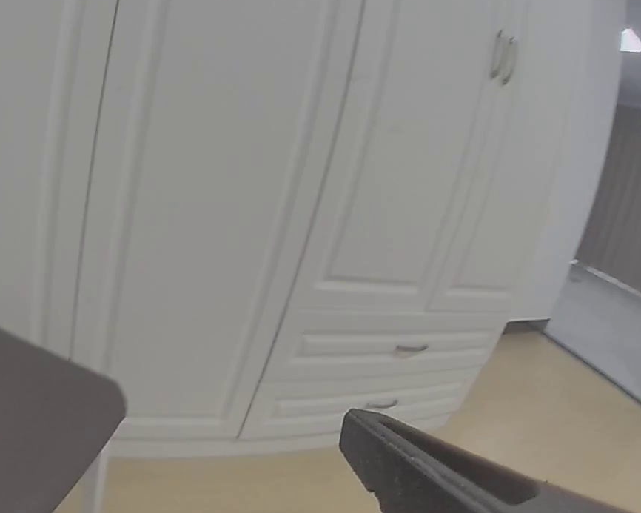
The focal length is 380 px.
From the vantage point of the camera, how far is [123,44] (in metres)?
0.44

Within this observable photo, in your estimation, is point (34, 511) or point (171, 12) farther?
point (171, 12)

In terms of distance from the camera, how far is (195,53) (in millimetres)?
502

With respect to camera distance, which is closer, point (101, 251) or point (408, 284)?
point (101, 251)

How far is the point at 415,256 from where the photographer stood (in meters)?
0.89

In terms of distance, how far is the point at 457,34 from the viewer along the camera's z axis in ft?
2.40

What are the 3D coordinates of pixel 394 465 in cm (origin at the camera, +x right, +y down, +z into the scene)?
(1.9, 4.6, 8.5)

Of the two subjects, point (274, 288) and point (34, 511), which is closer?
point (34, 511)

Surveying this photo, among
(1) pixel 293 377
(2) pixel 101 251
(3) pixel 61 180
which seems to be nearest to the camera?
(3) pixel 61 180

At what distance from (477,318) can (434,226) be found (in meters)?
0.38

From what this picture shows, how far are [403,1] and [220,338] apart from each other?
2.346ft

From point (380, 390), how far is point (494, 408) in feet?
2.69

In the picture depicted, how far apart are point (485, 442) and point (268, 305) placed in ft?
3.49

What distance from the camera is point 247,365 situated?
2.577 feet

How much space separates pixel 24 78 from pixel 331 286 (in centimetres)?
66.4

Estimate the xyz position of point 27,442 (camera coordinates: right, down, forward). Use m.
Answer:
(-0.264, 0.193, 0.278)

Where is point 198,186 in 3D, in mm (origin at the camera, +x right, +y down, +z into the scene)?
(-189, -111, 585)

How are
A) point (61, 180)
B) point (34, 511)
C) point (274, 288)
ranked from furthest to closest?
point (274, 288) → point (61, 180) → point (34, 511)

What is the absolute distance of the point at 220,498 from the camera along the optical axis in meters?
0.78

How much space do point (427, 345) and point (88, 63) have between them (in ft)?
3.24

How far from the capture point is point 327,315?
0.83m

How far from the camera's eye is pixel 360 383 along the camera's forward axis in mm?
985

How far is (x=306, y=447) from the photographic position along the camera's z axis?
1019 millimetres
